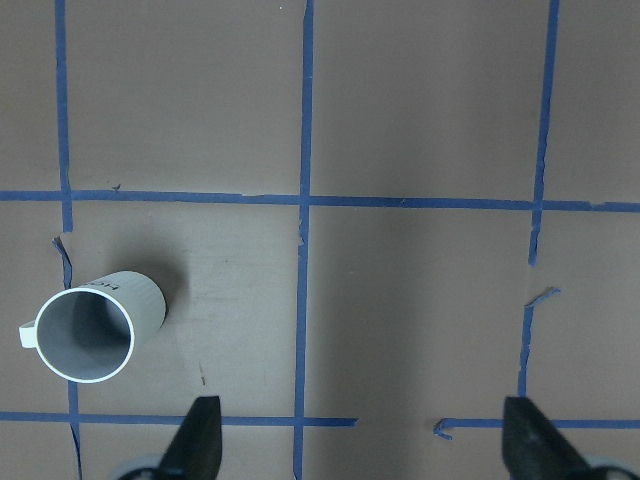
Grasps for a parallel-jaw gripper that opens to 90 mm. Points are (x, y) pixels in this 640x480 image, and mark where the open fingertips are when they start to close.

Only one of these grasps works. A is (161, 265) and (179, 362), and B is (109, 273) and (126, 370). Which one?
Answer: B

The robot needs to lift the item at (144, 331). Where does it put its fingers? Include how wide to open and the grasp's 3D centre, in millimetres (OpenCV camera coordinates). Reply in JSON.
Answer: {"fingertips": [[68, 284], [129, 366]], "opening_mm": 90, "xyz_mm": [-199, 75, 413]}

